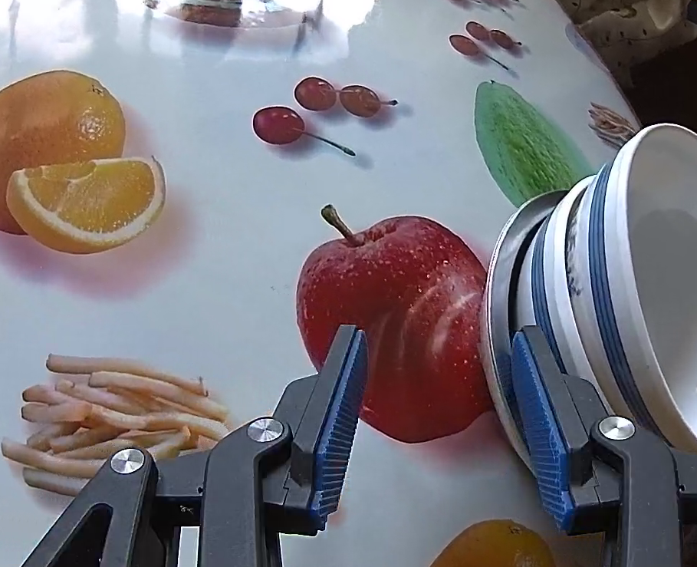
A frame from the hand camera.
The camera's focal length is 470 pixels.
the surface at 238,367 camera distance: 13.6 cm.
the surface at 194,132 camera distance: 15.7 cm.
the surface at 146,272 camera distance: 13.4 cm.
the surface at 400,134 camera distance: 19.6 cm.
the surface at 510,97 camera distance: 24.1 cm.
